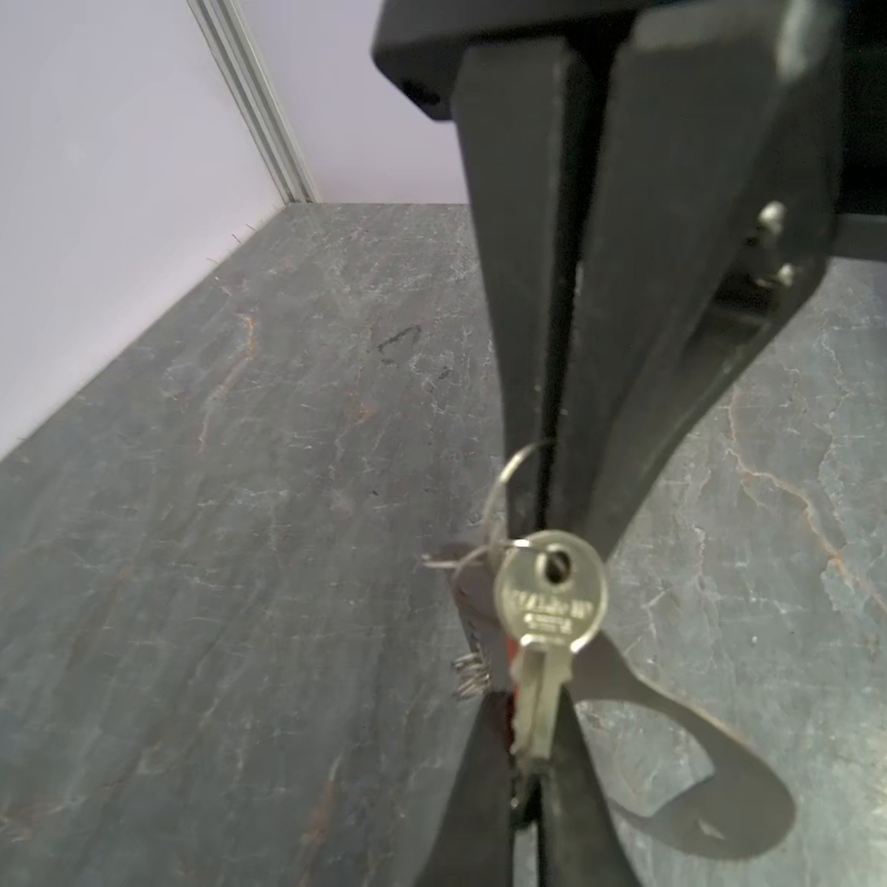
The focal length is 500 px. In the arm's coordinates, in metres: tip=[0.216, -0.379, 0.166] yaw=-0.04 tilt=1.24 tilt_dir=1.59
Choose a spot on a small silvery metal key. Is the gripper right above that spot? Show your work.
Small silvery metal key: at (551, 603)
Spot straight below the gripper: (575, 847)
Error right in the image ≈ 0.012 m (measured in the arm's xy plane; from this camera angle, the point appears left of the landing spot)
Error up in the image ≈ 0.007 m
Image right, in the arm's axes = (cos(yaw), sin(yaw)) = (cos(-0.04), sin(-0.04)) = (0.999, -0.040)
Image up, in the arm's axes = (-sin(yaw), cos(yaw)) = (0.040, 0.999)
Move = error right · image right + error up · image up = 0.012 · (0.999, -0.040) + 0.007 · (0.040, 0.999) = (0.012, 0.007) m
Goal = tip + move = (0.216, -0.379) + (0.012, 0.007) = (0.228, -0.372) m
Distance to move = √(0.012² + 0.007²) = 0.014 m
Lined up (within 0.02 m)? 0.014 < 0.02, so yes
